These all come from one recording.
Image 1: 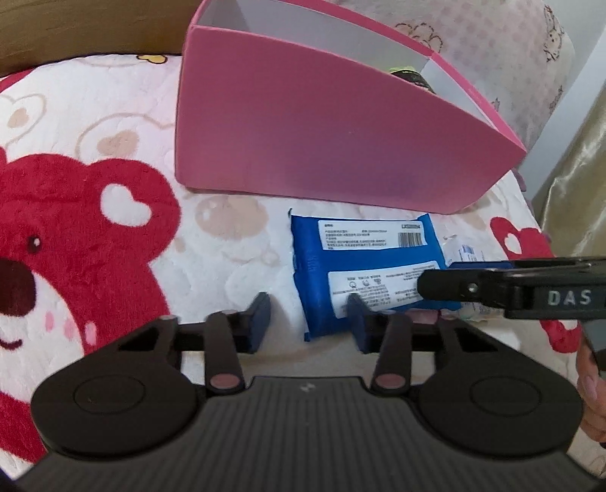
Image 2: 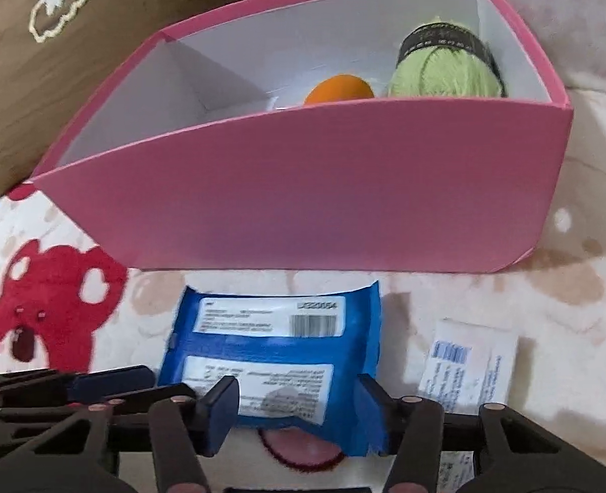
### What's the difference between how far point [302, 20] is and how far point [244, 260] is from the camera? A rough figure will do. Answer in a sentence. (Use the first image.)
The extra depth of point [302, 20] over point [244, 260] is 81 mm.

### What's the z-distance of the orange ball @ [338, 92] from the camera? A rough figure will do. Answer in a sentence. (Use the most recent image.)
The orange ball @ [338, 92] appears at a camera distance of 227 mm.

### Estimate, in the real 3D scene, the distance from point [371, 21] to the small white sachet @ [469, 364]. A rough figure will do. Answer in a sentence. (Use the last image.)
The estimated distance from the small white sachet @ [469, 364] to point [371, 21] is 271 mm.

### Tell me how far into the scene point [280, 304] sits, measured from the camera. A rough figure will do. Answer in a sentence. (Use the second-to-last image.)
From the lens, point [280, 304] is about 164 mm away.

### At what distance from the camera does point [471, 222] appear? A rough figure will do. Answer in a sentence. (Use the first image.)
The scene depth at point [471, 222] is 288 mm.

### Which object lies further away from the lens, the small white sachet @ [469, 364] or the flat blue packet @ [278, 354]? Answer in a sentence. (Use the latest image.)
From the camera's viewpoint, the farther of the small white sachet @ [469, 364] and the flat blue packet @ [278, 354] is the flat blue packet.

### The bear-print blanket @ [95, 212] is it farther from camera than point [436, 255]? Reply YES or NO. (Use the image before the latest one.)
NO.

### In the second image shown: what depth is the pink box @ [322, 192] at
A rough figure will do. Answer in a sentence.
In camera coordinates, the pink box @ [322, 192] has a depth of 167 mm.

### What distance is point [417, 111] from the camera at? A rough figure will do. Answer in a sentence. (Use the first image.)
From the look of it, point [417, 111] is 152 mm from the camera.

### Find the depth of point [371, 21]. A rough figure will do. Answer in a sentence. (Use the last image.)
The distance from the camera to point [371, 21] is 272 mm.

